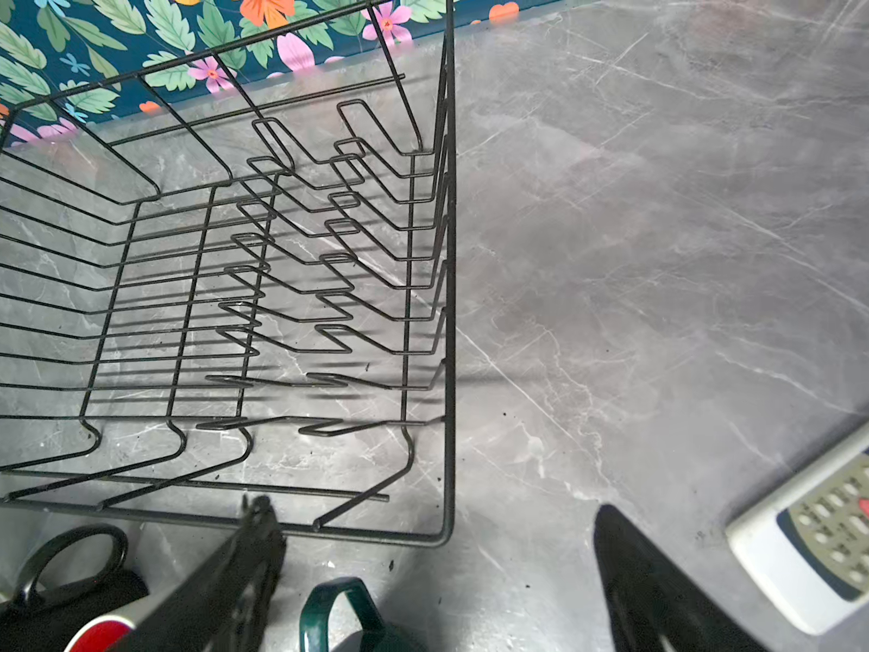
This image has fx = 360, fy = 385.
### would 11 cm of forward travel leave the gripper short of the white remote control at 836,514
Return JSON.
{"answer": false}

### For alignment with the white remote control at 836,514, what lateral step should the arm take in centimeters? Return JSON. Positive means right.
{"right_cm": 22.3}

